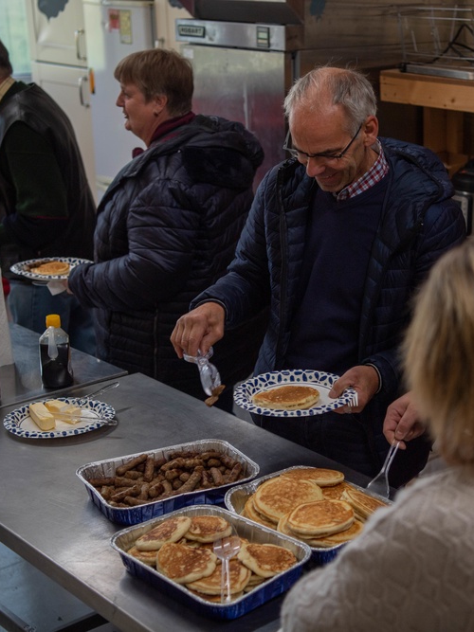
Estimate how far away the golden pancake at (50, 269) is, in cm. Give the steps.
Edges: (30, 268), (71, 268)
Physical span ~ 15.3 cm
Span in pixels = 71 - 30 = 41 px
Focal length ~ 930 px
Distance from the camera = focal length * physical span / span in pixels = 930 * 15.3 / 41 = 347.0 cm
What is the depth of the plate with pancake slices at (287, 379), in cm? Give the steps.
Edges: (233, 393), (357, 393)
Physical span ~ 31.7 cm
Span in pixels = 357 - 233 = 124 px
Distance from the camera = focal length * physical span / span in pixels = 930 * 31.7 / 124 = 237.8 cm
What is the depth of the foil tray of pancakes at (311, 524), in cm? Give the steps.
Edges: (229, 489), (337, 553)
Physical span ~ 27.2 cm
Span in pixels = sqrt((337 - 229)**2 + (553 - 489)**2) = 126 px
Distance from the camera = focal length * physical span / span in pixels = 930 * 27.2 / 126 = 200.8 cm
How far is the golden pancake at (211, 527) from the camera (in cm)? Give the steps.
Edges: (185, 533), (232, 532)
Physical span ~ 9.3 cm
Span in pixels = sqrt((232 - 185)**2 + (533 - 532)**2) = 47 px
Distance from the camera = focal length * physical span / span in pixels = 930 * 9.3 / 47 = 184.0 cm
